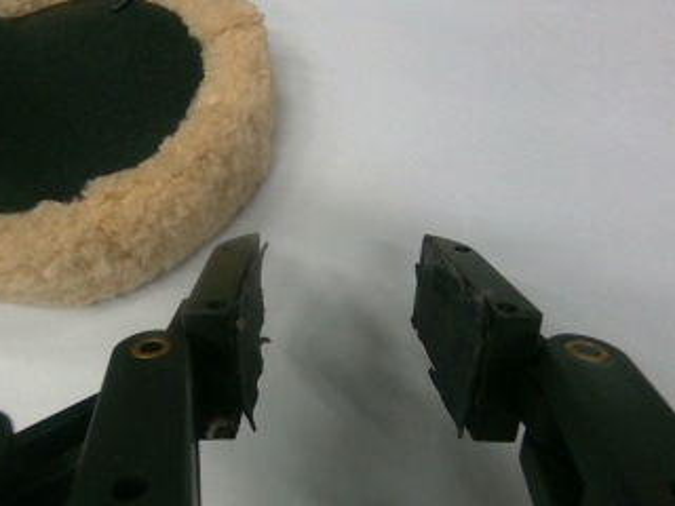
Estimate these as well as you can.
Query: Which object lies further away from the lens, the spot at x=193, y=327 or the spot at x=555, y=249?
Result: The spot at x=555, y=249 is farther.
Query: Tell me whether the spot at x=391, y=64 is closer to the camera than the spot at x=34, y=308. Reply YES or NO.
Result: NO
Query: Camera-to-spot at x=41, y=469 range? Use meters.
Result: 0.058 m from the camera.
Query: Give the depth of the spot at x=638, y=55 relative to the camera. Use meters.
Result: 0.177 m.
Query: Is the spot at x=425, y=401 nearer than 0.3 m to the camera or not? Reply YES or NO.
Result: YES
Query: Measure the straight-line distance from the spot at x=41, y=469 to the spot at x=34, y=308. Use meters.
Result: Estimated: 0.092 m.
